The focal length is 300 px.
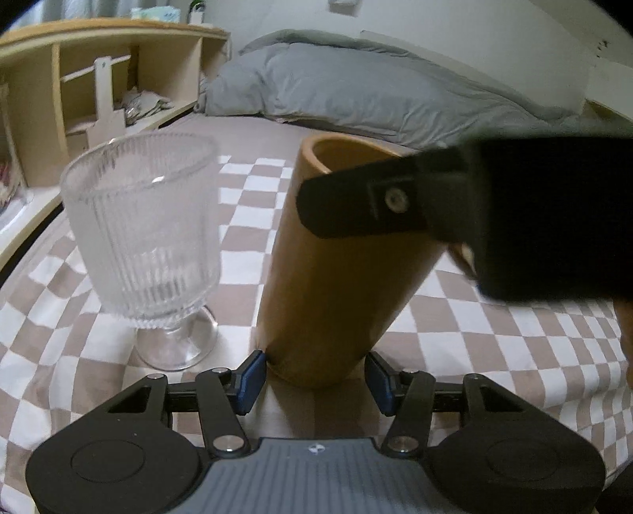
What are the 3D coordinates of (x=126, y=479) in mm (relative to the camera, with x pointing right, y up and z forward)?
(-38, -38, 41)

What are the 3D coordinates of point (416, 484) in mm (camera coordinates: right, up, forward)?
(20, -39, 47)

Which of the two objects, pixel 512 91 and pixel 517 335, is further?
pixel 512 91

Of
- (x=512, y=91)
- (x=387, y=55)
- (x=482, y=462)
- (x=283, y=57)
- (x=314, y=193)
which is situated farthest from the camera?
(x=512, y=91)

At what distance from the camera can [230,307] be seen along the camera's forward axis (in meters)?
0.206

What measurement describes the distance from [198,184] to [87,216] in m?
0.045

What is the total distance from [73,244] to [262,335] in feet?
0.881

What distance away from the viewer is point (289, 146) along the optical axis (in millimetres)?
659

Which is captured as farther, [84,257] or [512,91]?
[512,91]

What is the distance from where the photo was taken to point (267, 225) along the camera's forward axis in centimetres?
28.2

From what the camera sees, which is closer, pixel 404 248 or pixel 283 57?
pixel 404 248

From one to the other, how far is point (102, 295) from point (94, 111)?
0.520 meters

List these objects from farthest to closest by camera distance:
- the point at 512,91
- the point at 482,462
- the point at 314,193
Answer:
the point at 512,91, the point at 314,193, the point at 482,462

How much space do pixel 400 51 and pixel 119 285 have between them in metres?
1.386

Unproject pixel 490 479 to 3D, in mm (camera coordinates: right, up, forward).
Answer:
(35, -39, 42)

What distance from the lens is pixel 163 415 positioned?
0.240ft

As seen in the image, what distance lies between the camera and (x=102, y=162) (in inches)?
4.09

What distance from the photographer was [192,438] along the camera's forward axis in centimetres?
13.9

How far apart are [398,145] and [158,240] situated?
38.45 inches

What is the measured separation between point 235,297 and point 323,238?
13.4 cm

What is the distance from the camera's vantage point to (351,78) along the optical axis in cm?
81.0

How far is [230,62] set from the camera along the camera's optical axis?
748mm

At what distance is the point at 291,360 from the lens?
15.1 centimetres
